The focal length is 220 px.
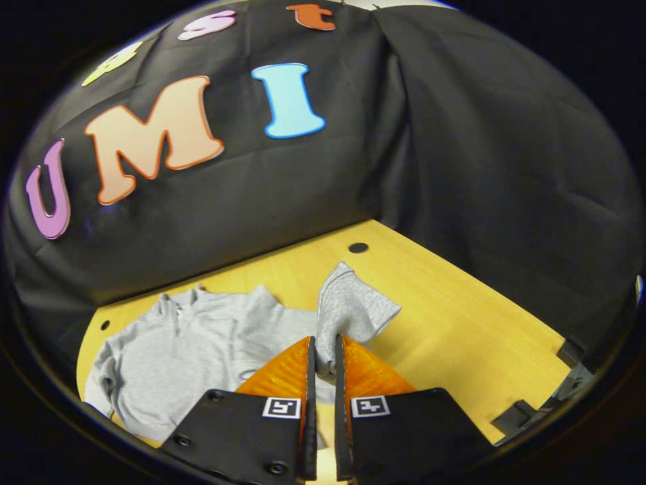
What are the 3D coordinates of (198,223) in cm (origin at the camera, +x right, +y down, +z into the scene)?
(-32.5, -5.9, 49.8)

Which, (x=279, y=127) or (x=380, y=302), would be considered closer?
(x=380, y=302)

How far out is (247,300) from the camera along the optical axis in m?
0.412

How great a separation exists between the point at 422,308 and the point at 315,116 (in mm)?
620

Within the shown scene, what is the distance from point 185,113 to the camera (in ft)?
1.217

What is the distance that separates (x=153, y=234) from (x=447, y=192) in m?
0.986

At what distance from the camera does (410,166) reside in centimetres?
74.5

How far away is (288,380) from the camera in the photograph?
8.0 centimetres

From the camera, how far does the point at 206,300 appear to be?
1.443 ft

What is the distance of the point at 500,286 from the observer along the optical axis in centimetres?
62.9

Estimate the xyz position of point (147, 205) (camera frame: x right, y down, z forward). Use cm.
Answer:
(-45.3, -11.3, 41.2)

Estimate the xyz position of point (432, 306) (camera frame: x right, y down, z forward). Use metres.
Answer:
(0.199, 0.131, 0.341)

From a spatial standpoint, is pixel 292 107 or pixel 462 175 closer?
pixel 292 107

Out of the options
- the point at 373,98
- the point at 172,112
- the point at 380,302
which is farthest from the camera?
the point at 373,98

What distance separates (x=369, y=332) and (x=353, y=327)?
0.015 meters

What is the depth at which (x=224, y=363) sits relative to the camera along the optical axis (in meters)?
0.277

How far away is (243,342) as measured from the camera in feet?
0.956

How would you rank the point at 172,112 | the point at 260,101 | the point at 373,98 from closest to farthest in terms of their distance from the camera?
the point at 172,112, the point at 260,101, the point at 373,98

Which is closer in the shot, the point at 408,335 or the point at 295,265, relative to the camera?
the point at 408,335

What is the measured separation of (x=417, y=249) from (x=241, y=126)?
59.2 cm

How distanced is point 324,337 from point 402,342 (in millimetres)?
219

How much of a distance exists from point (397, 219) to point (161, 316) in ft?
2.796

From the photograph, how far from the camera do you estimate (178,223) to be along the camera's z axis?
18.60 inches
